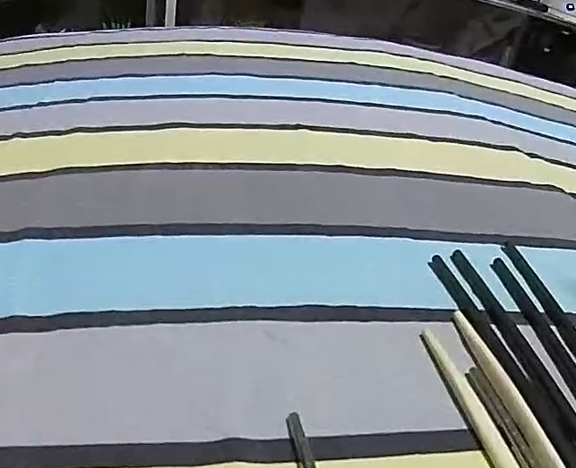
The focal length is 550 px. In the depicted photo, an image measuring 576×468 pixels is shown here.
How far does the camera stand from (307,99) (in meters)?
0.347

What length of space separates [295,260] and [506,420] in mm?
92

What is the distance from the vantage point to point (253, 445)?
0.132 metres

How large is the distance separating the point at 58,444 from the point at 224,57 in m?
0.347

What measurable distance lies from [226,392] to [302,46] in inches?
15.17

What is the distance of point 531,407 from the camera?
150 mm

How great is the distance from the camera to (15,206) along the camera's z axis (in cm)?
21.8

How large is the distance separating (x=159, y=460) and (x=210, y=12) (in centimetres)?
137.7

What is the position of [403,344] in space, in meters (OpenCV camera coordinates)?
(0.036, 0.034, 0.169)

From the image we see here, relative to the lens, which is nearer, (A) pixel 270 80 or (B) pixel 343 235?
(B) pixel 343 235

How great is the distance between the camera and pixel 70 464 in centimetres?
12.2

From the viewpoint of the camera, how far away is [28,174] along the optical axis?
9.50 inches

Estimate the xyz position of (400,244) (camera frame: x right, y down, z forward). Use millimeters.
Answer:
(44, 4, 215)

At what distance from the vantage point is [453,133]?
0.331m

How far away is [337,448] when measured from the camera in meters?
0.133

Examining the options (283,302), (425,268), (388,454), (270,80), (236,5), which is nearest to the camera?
(388,454)

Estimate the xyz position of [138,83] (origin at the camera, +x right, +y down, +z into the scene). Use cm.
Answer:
(-9.8, -10.5, 35.2)

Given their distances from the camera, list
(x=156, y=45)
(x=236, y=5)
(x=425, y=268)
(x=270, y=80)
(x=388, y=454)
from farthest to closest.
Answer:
1. (x=236, y=5)
2. (x=156, y=45)
3. (x=270, y=80)
4. (x=425, y=268)
5. (x=388, y=454)

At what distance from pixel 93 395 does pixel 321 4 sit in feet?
4.685

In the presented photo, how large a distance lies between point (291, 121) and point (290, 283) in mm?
147

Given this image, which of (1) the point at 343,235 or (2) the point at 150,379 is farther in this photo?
(1) the point at 343,235

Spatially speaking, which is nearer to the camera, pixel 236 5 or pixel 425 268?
pixel 425 268

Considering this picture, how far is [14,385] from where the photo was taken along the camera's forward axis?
5.53 inches
